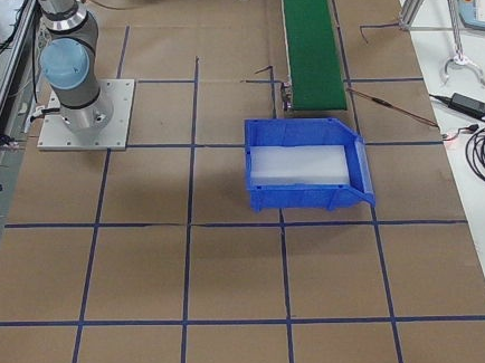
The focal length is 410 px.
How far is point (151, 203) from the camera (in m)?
1.095
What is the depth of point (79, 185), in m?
1.119
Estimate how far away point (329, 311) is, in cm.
95.4
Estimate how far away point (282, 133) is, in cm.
108.6
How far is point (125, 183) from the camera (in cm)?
112.2
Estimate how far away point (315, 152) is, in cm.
112.2
